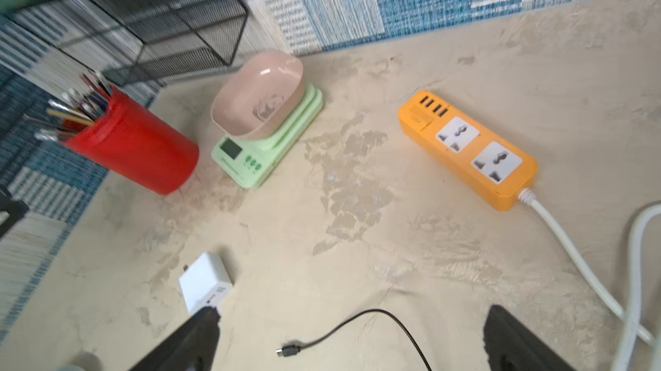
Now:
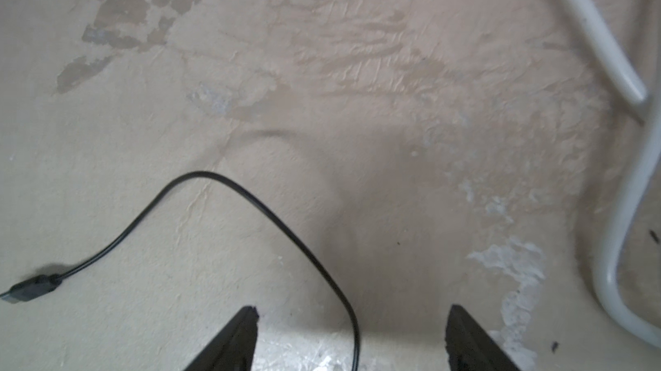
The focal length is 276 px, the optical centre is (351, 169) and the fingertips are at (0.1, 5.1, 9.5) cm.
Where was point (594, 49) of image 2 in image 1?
[584, 277]
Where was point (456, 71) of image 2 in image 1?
[509, 276]
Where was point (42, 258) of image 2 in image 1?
[292, 336]
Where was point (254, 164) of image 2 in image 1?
[398, 308]
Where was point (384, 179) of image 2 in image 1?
[468, 331]
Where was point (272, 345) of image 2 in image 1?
out of view
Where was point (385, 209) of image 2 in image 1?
[468, 349]
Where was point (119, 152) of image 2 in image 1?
[334, 289]
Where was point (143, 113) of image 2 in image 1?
[347, 271]
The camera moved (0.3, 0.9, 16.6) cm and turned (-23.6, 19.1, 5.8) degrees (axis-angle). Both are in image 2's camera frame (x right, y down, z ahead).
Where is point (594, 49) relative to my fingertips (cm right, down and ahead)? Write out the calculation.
Same point in image 1: (584, 277)
Lens distortion: small
Corrected for the turn = (584, 277) rotated by (23.6, -19.1, -5.8) degrees = (452, 135)
Disparity in x = 452 − 594 = -142 px
Pixels from centre = 452 − 351 = 101 px
Depth = (focal length × move right − pixels from centre × move ahead) / disparity = (276 × 0.3 − 101 × 16.6) / (-142) = (82.8 − 1676.6) / (-142) = -1593.8 / (-142) = 11.2 cm
Right of the camera ≈ 9.9 cm
Down from the camera ≈ -4.6 cm
Offset = (right, down, depth) − fingertips = (9.9, -4.6, 11.2) − (0.1, 5.1, 9.5) = (9.8, -9.7, 1.7) cm
Between the fingers? no
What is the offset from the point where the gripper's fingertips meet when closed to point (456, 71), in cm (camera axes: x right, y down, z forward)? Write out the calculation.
Same point in image 1: (509, 276)
Lens distortion: small, but non-square pixels can throw off triangulation
Depth ≈ 13.3 cm
Right of the camera ≈ 5.0 cm
Down from the camera ≈ -4.4 cm
Offset = (right, down, depth) − fingertips = (5.0, -4.4, 13.3) − (0.1, 5.1, 9.5) = (4.9, -9.5, 3.8) cm
Between the fingers? no
